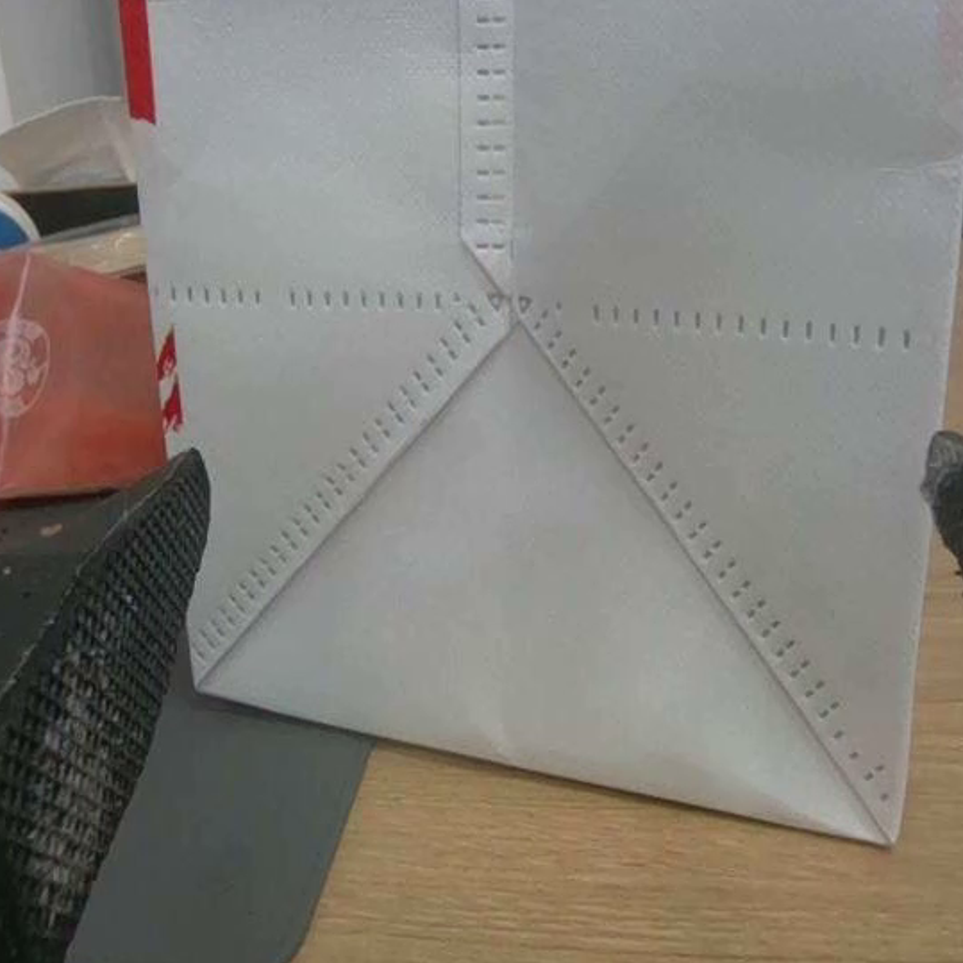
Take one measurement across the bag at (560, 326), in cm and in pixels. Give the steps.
Physical size ≈ 18.9 cm
Edge pixels: (156, 326), (951, 326)
Apparent size = 951 - 156 = 795 px
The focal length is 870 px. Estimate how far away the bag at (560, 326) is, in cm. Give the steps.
Distance = focal length × physical size / apparent size = 870 × 18.9 / 795 = 20.7 cm
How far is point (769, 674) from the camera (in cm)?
20.6
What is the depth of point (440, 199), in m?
0.20
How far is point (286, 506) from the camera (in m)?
0.23
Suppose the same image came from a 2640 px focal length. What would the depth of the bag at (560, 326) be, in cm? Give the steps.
Distance = focal length × physical size / apparent size = 2640 × 18.9 / 795 = 62.8 cm
